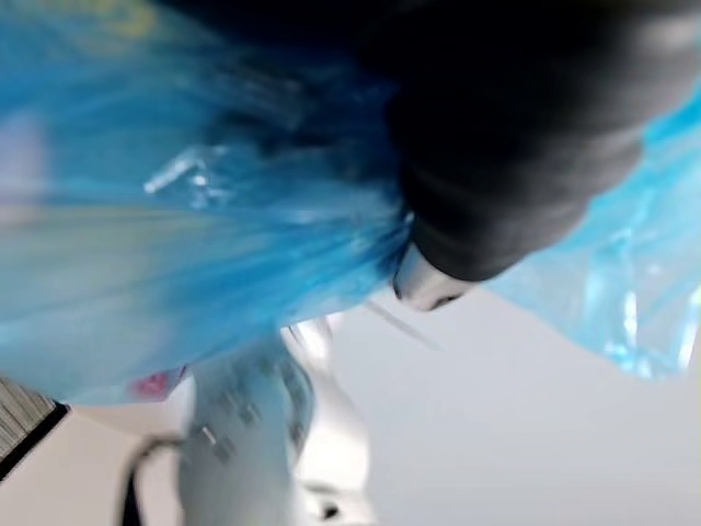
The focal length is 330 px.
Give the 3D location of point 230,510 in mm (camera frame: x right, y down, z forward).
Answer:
(-53, 97, 135)

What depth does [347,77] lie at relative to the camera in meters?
0.072

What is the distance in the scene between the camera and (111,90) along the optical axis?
67mm

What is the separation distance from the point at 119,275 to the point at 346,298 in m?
0.072

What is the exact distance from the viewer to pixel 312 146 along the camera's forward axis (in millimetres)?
83

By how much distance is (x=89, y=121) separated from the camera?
0.069m

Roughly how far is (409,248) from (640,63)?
0.061 m

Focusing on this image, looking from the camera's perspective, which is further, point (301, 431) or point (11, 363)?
point (301, 431)

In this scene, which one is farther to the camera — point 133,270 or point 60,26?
point 133,270

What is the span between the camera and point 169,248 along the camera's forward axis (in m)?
0.095

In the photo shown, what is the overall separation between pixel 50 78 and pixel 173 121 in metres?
0.021

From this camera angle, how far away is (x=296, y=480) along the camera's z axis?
14.5 centimetres

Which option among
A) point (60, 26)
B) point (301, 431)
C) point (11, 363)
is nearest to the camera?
point (60, 26)

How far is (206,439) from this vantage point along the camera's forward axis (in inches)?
5.62

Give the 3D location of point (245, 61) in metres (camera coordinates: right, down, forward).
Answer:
(-0.025, -0.045, 0.071)

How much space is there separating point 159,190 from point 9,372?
9.4 centimetres

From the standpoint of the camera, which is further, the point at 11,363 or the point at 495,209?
the point at 11,363

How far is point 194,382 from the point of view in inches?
5.68

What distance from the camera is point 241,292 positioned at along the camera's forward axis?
0.355 feet

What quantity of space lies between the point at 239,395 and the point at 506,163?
136mm

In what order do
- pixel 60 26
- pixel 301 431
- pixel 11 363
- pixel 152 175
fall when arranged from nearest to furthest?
pixel 60 26 → pixel 152 175 → pixel 11 363 → pixel 301 431

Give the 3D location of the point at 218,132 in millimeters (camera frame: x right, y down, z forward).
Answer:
(-33, -33, 78)
